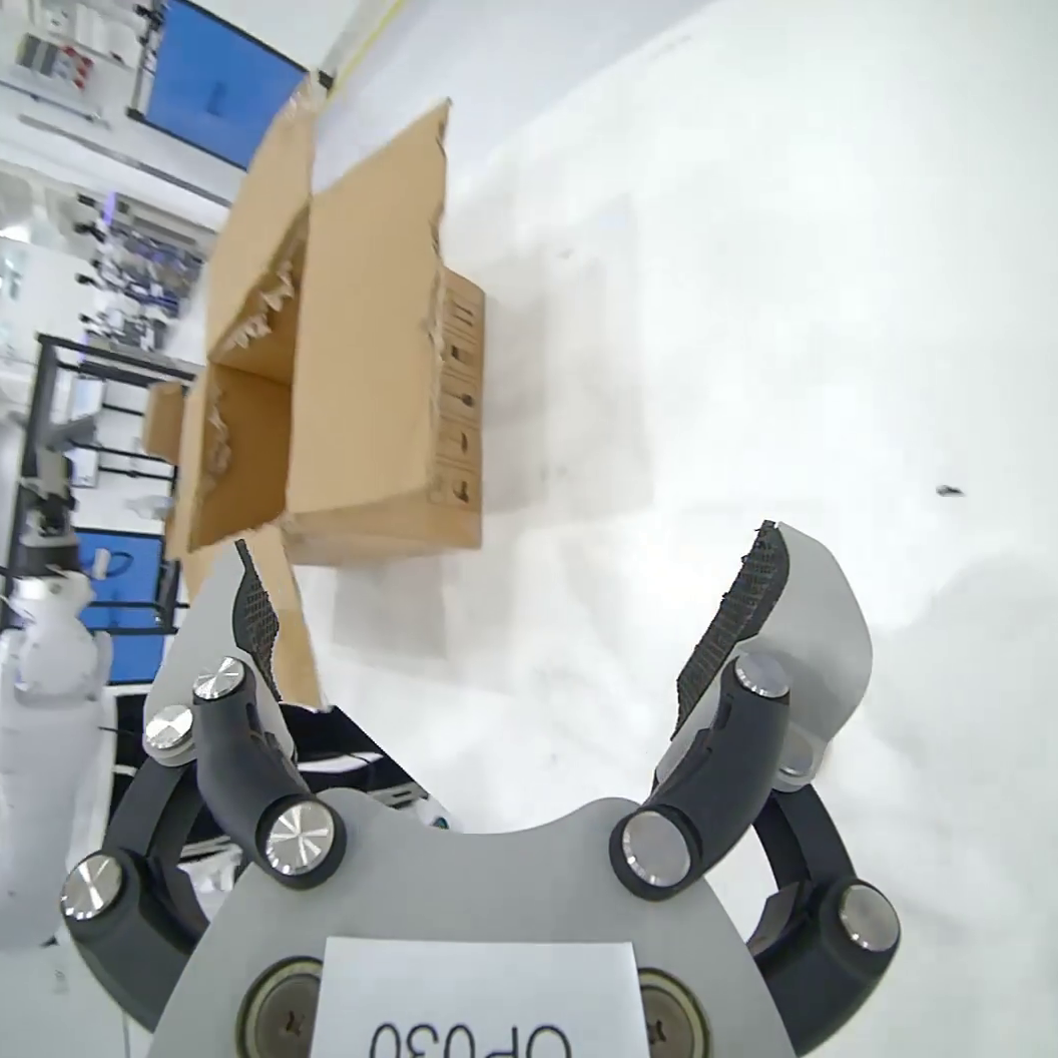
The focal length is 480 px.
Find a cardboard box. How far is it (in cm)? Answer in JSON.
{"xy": [164, 402], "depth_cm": 134.8}
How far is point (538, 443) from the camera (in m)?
0.365
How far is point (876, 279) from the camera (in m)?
0.210
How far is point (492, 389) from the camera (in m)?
0.412
